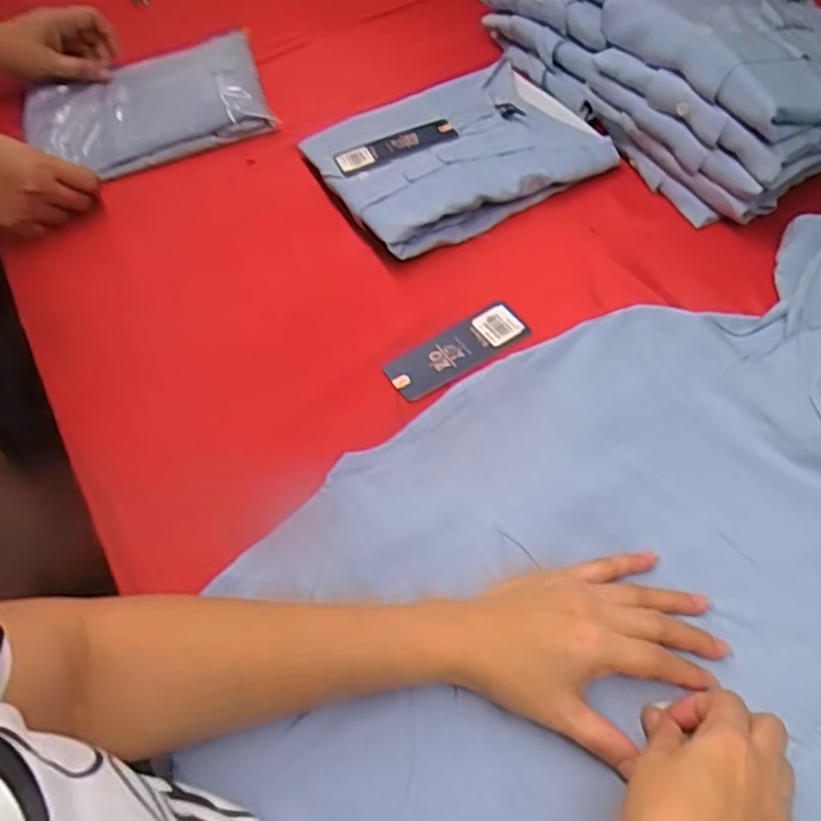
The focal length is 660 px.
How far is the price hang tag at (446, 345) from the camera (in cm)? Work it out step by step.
Edge pixels: (393, 387), (518, 316)
True size ≈ 11.8 cm
Apparent size = √((518 − 393)² + (387 − 316)²) = 144 px
Depth = focal length × true size ÷ apparent size = 660 × 11.8 ÷ 144 = 54.1 cm
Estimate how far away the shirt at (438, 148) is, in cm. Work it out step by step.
Edge pixels: (298, 146), (619, 162)
True size ≈ 31.7 cm
Apparent size = √((619 − 298)² + (162 − 146)²) = 321 px
Depth = focal length × true size ÷ apparent size = 660 × 31.7 ÷ 321 = 65.2 cm
